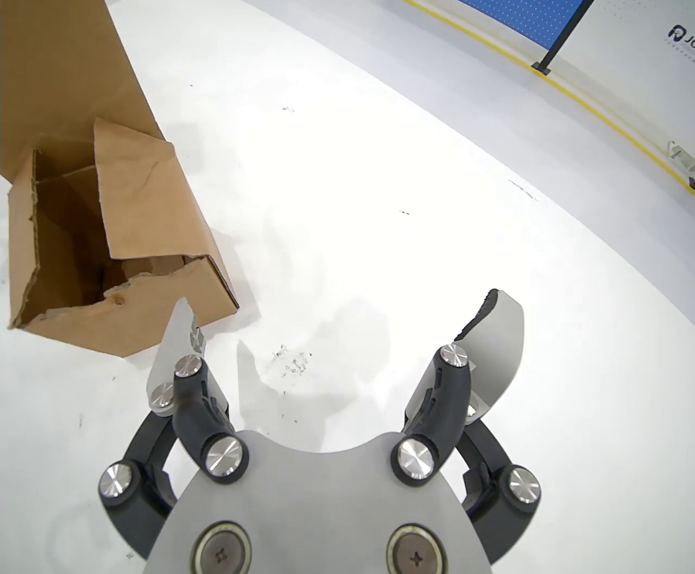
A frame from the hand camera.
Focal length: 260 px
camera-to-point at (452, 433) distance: 6.2 centimeters
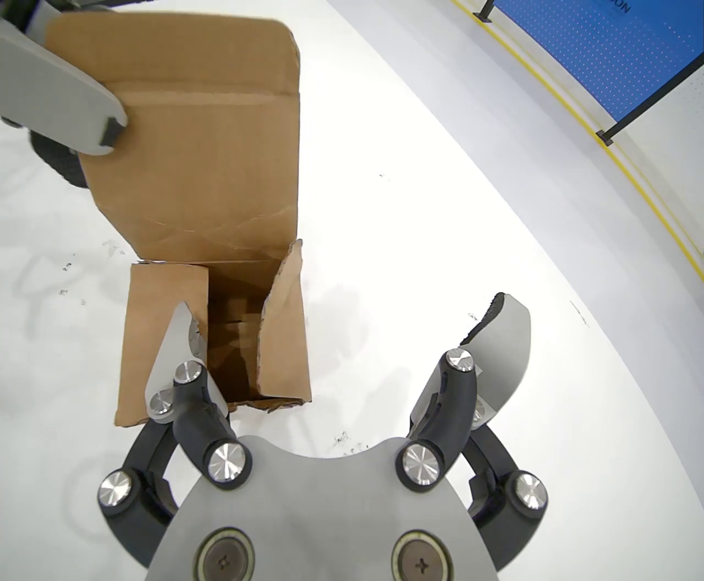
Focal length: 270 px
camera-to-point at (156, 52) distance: 6.7 centimeters
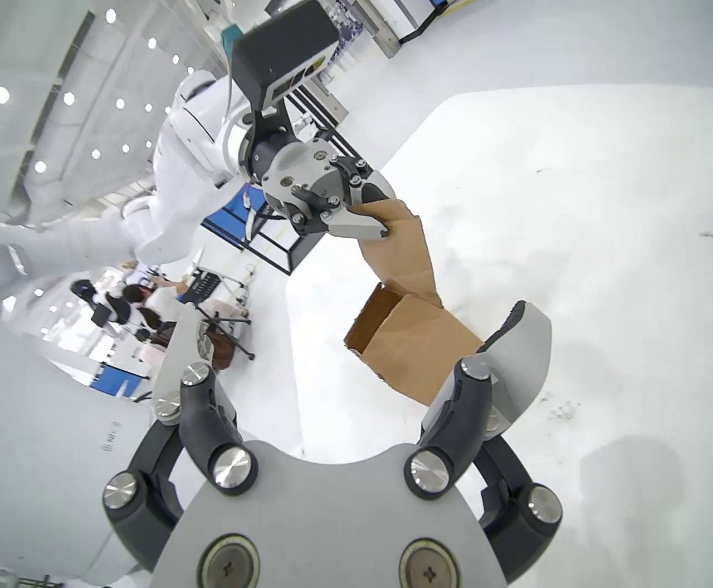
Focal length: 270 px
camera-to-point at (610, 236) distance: 21.4 centimeters
